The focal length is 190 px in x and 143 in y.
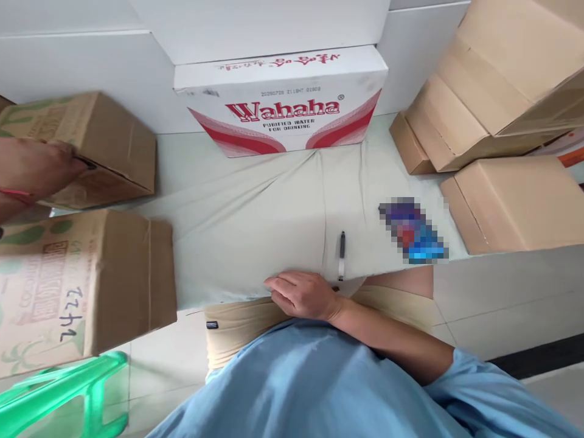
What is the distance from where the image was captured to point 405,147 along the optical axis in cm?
41.0

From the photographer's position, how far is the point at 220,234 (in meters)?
0.406

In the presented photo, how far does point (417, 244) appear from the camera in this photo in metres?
0.368

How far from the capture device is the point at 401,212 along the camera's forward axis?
378 millimetres

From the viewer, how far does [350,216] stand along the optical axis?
15.31 inches

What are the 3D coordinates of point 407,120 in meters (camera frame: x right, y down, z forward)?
(0.253, -0.286, 0.391)

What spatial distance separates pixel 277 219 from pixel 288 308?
21.0 cm

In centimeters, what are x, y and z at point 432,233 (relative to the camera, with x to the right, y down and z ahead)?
(28.7, 4.0, 35.8)

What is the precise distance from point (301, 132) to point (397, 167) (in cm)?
24.4

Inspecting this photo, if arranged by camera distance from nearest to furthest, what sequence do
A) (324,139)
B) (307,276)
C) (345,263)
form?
1. (307,276)
2. (345,263)
3. (324,139)

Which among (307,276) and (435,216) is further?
(435,216)

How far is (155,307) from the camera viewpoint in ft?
1.052

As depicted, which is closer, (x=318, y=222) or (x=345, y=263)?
(x=345, y=263)

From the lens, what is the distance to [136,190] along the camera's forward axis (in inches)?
16.00

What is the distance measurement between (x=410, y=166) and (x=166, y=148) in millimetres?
589

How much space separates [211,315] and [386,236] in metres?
0.417

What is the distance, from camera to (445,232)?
0.348 meters

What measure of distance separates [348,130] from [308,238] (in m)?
0.328

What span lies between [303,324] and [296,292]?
0.450 ft

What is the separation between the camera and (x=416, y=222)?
367mm

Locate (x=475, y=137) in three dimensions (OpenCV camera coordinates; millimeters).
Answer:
(267, -157, 246)

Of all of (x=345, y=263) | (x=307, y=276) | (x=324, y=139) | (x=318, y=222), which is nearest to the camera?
(x=307, y=276)

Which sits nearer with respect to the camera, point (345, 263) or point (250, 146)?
point (345, 263)
